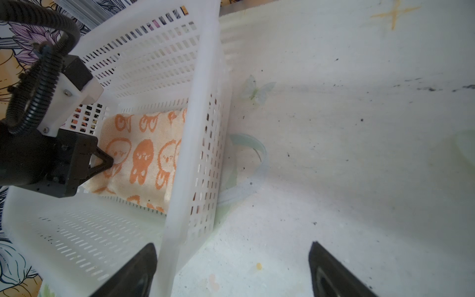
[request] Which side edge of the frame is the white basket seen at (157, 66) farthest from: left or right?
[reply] right
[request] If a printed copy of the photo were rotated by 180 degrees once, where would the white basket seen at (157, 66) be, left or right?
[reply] right
